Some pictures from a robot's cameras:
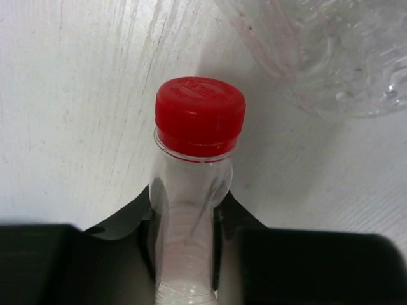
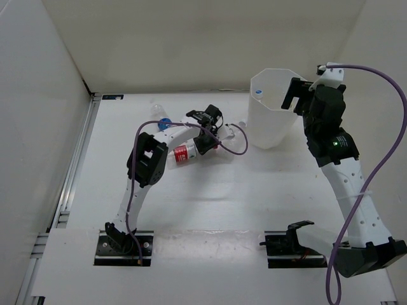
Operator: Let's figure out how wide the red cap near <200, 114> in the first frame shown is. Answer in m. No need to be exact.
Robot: 0.04 m.
